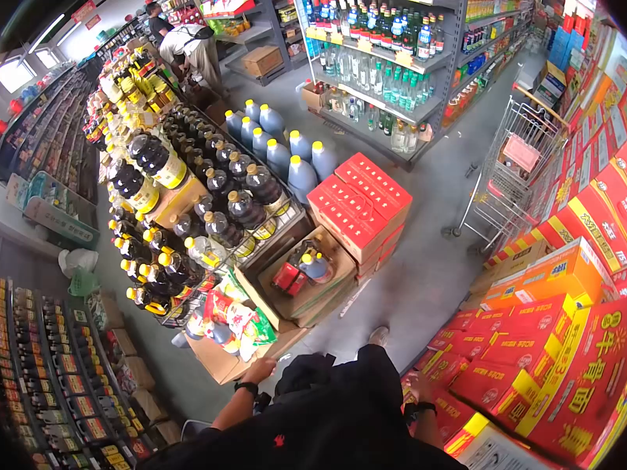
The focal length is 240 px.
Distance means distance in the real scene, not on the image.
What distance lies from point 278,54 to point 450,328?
341.2 centimetres

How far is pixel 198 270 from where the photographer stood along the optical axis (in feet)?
2.74

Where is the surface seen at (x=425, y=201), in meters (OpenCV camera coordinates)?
(0.903, -0.267, 1.786)

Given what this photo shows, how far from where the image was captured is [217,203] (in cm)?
89.1

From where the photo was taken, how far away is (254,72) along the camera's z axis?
96.92 inches

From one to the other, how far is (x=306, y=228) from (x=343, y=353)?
84.2 centimetres

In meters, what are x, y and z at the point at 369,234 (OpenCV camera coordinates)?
(0.197, -0.002, 0.833)

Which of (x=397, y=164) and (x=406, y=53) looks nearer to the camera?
(x=406, y=53)

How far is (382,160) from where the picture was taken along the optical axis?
6.572ft

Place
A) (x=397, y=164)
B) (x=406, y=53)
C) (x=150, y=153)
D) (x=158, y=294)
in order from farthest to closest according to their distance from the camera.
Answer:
(x=397, y=164)
(x=406, y=53)
(x=158, y=294)
(x=150, y=153)

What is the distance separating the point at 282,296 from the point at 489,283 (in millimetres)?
1199

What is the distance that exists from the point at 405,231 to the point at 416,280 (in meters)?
0.38

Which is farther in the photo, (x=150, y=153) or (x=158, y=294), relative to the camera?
(x=158, y=294)

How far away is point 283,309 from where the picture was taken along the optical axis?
0.99 meters

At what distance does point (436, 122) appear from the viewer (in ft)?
5.32

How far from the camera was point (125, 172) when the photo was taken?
626mm

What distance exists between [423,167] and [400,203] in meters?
1.27

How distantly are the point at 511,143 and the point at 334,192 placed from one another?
4.283 ft

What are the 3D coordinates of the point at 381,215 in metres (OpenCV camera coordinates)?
(0.244, -0.069, 0.844)

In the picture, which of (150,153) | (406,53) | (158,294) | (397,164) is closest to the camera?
(150,153)

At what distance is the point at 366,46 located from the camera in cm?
108.8

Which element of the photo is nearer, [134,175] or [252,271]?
[134,175]

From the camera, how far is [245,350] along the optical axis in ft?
2.74
